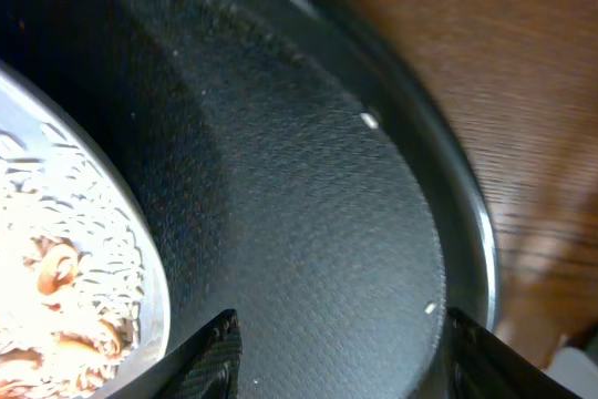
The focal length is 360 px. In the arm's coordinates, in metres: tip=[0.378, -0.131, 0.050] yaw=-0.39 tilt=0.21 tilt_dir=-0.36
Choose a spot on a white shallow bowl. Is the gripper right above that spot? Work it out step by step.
White shallow bowl: pixel (22, 109)
Going straight down, the gripper lands at: (315, 230)
Gap right in the image ≈ -0.078 m
Gap up in the image ≈ 0.051 m
Image right, in the arm's axes = (cos(yaw), sin(yaw)) = (cos(-0.39), sin(-0.39)) = (0.925, -0.380)
Image up, in the arm's axes = (-sin(yaw), cos(yaw)) = (0.380, 0.925)
Move = gap right × image right + gap up × image up = -0.078 × (0.925, -0.380) + 0.051 × (0.380, 0.925) = (-0.053, 0.077) m
Goal = tip + move = (0.378, -0.131) + (-0.053, 0.077) = (0.325, -0.054) m
Length of the move = √((-0.053)² + 0.077²) = 0.093 m
Lined up (within 0.02 m)? 0.093 ≥ 0.02, so no
